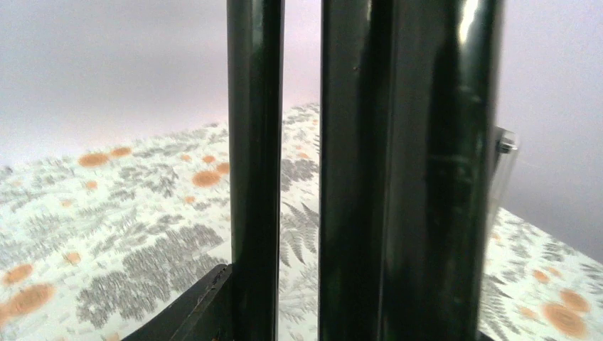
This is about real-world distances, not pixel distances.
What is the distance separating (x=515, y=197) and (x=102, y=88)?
706 millimetres

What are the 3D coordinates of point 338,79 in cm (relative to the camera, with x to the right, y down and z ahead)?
(0.7, -1.8, 6.2)

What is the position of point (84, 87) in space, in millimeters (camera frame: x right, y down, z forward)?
(-322, -121, 450)

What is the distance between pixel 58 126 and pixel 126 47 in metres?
0.154

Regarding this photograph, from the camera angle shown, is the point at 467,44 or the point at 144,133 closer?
the point at 467,44

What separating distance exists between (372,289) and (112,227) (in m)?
0.395

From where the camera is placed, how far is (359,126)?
6.2 centimetres

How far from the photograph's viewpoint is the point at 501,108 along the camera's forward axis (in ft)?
1.706

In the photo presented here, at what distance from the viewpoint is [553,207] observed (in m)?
0.499

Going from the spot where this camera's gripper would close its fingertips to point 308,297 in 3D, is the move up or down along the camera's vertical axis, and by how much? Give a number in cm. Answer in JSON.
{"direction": "down", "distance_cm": 10.2}

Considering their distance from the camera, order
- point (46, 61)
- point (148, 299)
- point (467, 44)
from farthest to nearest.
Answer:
point (46, 61), point (148, 299), point (467, 44)

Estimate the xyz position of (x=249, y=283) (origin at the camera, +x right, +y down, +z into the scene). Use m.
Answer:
(-0.014, 0.029, 0.078)

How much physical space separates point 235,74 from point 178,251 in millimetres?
335

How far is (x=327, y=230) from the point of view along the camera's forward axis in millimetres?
69

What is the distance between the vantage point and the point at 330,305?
0.070m

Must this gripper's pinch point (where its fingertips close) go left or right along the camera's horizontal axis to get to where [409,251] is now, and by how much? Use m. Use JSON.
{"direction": "right", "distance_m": 0.017}

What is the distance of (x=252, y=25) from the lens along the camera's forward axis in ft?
0.219

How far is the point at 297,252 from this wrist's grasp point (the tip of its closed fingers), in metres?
0.289

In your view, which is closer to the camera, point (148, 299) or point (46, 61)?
point (148, 299)

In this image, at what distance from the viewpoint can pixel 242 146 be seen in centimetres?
7.2

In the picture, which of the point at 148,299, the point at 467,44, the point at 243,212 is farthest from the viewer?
the point at 148,299

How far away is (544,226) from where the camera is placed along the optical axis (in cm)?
51.3

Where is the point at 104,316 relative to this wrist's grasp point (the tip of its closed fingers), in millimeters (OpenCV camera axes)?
(-187, 103, 189)

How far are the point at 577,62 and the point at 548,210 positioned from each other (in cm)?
23.1

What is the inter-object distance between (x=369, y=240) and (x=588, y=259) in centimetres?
53.8

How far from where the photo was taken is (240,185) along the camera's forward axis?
0.242ft

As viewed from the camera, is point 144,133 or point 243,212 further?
point 144,133
